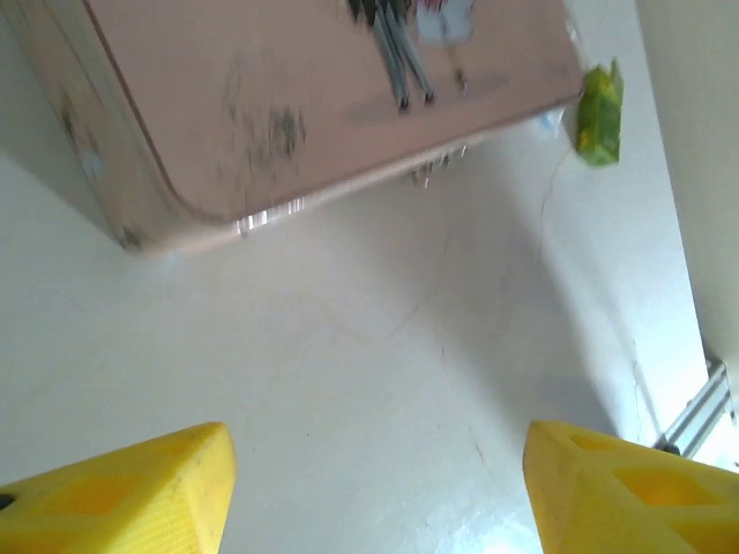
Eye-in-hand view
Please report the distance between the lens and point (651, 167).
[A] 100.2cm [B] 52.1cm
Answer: B
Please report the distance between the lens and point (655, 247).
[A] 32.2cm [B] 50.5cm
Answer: B
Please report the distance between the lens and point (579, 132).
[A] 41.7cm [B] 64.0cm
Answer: A
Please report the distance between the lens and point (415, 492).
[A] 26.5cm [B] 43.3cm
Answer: A
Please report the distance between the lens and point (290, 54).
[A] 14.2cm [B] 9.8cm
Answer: A
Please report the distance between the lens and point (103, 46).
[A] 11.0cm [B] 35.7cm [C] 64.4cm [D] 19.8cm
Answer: A
